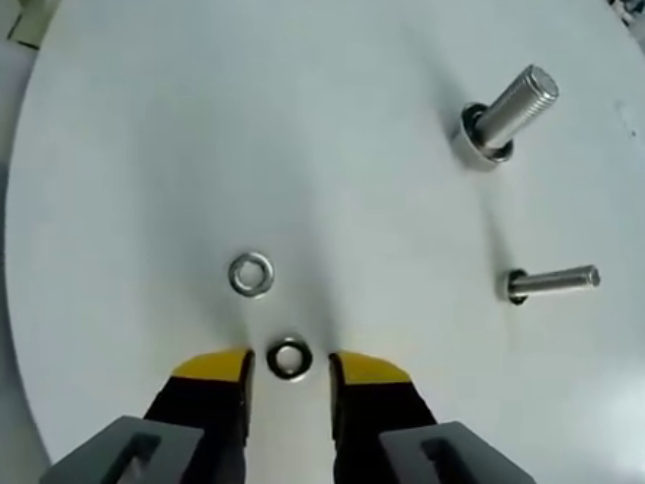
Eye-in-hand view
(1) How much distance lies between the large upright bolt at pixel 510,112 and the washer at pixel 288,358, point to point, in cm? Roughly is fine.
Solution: Straight line: 14 cm.
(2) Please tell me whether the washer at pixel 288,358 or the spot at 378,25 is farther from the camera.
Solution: The spot at 378,25 is further.
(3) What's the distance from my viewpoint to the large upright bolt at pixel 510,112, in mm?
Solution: Approximately 109 mm.
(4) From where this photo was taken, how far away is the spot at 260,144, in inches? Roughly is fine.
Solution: Maybe 5 in.
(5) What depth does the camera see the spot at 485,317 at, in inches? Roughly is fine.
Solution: Its depth is about 5 in.
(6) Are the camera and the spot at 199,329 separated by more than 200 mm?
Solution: No.
